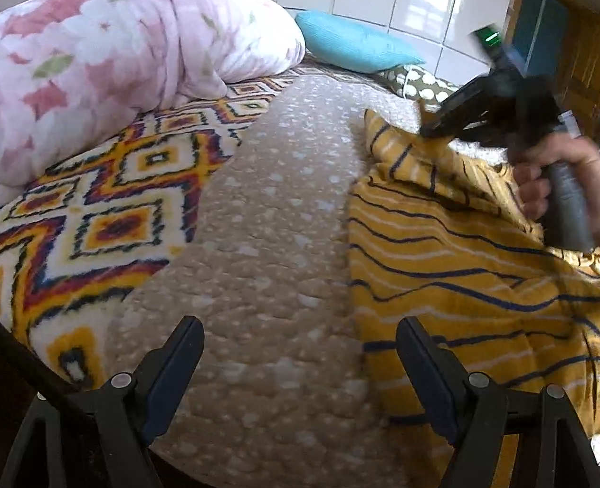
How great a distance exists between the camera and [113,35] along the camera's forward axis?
237mm

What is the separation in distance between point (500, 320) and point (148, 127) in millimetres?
468

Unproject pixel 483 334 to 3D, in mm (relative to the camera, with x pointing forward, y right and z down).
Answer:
(165, 125, 63)

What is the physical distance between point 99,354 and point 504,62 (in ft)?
1.143

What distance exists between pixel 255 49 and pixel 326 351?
1.815ft

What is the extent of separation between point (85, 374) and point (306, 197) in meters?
0.229

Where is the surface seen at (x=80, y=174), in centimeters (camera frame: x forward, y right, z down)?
(25.9, -25.2, -7.9)

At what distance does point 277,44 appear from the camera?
534 mm

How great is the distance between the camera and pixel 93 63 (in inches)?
8.98

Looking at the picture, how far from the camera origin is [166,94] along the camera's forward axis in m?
0.394

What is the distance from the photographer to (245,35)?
0.427 m

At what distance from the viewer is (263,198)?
0.858ft

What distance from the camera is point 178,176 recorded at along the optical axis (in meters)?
0.280

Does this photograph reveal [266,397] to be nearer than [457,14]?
Yes

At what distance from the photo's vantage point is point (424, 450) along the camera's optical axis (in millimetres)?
111

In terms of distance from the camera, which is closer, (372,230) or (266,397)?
(266,397)

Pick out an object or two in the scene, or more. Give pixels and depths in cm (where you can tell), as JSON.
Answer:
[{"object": "yellow sweater", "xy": [469, 264], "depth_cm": 20.2}, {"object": "beige bedspread", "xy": [275, 245], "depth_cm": 21.5}, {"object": "teal pillow", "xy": [351, 41], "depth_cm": 67.5}, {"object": "pink floral duvet", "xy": [80, 70], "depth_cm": 21.8}, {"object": "patterned blanket", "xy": [80, 227], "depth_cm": 19.8}, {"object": "wooden door", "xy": [589, 60]}]

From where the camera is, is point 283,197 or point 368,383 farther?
point 283,197
